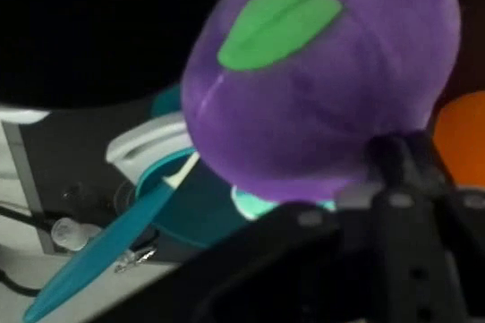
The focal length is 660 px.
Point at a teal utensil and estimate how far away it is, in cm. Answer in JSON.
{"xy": [91, 259], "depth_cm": 25.3}
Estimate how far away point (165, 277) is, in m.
0.10
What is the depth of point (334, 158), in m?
0.16
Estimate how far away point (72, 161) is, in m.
0.42
